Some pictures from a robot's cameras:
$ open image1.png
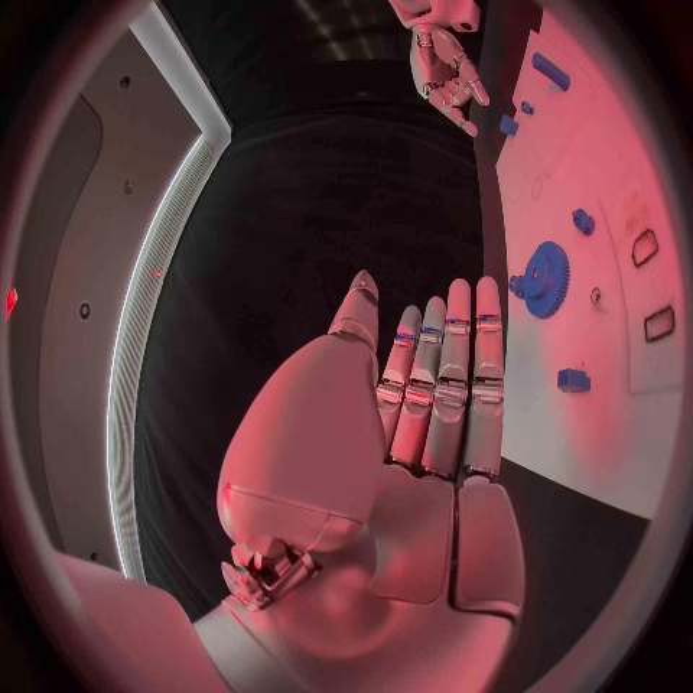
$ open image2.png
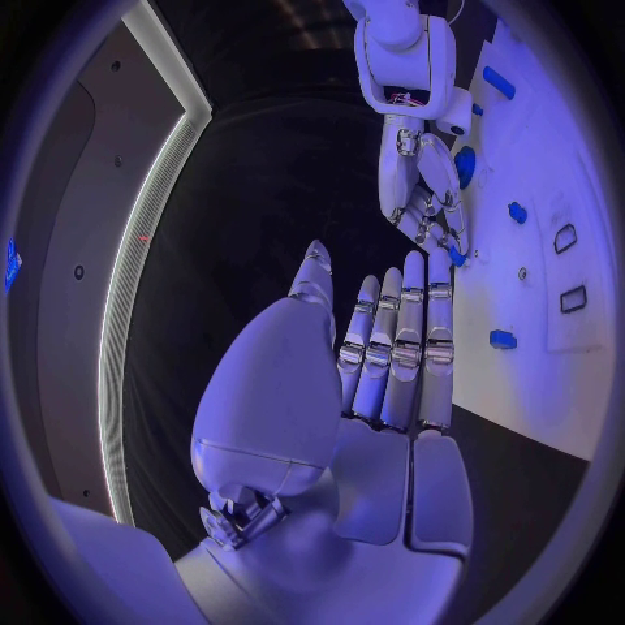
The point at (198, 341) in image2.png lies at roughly 0.629 m from the camera.
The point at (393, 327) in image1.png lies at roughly 0.559 m from the camera.
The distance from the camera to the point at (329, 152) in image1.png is 0.714 m.
